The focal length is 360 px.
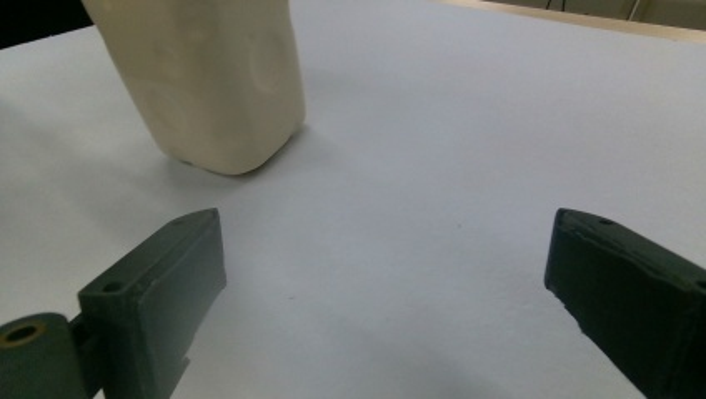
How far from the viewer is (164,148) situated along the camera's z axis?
0.742ft

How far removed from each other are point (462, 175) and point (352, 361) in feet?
0.403

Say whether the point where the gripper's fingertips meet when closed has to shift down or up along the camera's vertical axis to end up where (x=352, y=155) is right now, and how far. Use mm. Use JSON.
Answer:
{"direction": "up", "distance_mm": 34}

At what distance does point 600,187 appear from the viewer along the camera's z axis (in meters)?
0.196

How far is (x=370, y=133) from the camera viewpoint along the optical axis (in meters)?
0.247

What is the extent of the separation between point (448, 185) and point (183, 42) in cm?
15.0

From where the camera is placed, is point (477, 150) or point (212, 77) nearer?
point (212, 77)

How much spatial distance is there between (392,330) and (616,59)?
0.308 m

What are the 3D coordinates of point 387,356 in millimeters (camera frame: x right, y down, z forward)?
(13, 60, 138)

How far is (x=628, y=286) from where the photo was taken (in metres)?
0.068

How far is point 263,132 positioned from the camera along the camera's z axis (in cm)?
20.8

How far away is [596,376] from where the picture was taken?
0.419 ft

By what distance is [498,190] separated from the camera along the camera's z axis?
0.653 feet

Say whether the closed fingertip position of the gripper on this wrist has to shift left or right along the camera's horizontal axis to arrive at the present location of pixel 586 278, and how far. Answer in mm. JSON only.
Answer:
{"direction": "right", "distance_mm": 42}

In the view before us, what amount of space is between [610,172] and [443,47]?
198 millimetres

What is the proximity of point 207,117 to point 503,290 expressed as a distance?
0.535 feet

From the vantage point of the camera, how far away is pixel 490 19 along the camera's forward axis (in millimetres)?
386

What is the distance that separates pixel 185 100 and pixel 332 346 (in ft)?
0.447

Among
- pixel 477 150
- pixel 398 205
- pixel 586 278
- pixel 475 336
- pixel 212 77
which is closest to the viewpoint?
pixel 586 278

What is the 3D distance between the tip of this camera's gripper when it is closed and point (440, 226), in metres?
0.079

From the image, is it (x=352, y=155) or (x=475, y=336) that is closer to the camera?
(x=475, y=336)

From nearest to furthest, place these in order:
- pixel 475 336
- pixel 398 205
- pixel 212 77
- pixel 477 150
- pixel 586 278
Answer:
pixel 586 278, pixel 475 336, pixel 212 77, pixel 398 205, pixel 477 150

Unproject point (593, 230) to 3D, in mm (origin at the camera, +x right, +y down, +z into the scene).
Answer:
(52, 7, 77)

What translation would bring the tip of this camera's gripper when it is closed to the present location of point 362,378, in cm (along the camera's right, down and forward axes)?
(-0.5, 5.9, 2.0)

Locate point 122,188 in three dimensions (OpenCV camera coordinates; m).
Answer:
(-0.142, -0.006, 0.222)

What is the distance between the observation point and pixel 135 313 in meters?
0.058
